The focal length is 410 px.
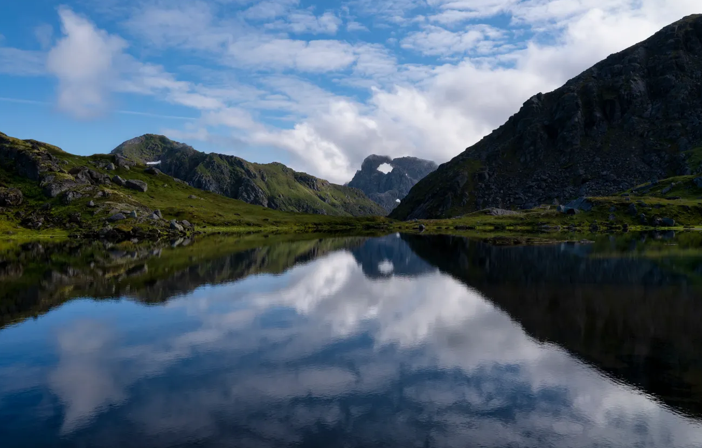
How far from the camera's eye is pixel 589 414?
69.2ft

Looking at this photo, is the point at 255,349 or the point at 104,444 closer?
the point at 104,444

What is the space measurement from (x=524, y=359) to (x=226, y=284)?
1761 inches

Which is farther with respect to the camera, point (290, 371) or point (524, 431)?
point (290, 371)

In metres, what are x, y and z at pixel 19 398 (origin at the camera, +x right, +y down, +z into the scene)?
(-19.15, 10.07, 23.57)

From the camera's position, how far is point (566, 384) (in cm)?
2447

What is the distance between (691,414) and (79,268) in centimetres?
8490

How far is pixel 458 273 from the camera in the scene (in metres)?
68.3

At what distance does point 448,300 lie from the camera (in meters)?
49.0

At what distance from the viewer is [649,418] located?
20408mm

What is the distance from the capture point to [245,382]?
997 inches

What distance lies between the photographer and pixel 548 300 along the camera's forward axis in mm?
46036

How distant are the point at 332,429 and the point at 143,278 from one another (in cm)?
5592

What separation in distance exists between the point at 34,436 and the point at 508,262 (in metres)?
73.9

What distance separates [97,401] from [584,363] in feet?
100.0

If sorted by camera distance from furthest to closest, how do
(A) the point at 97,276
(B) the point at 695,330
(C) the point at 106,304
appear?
(A) the point at 97,276, (C) the point at 106,304, (B) the point at 695,330

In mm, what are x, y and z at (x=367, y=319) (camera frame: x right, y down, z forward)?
(1611, 9620, 40805)

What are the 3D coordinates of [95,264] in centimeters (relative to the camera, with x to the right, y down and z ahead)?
(-4968, 792, 7923)

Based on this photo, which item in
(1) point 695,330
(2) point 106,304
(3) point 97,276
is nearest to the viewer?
(1) point 695,330

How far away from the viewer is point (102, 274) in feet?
227

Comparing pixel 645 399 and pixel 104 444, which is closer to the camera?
pixel 104 444

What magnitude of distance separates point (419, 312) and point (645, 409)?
23.5 m

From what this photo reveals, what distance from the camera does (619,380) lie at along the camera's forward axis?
24768mm
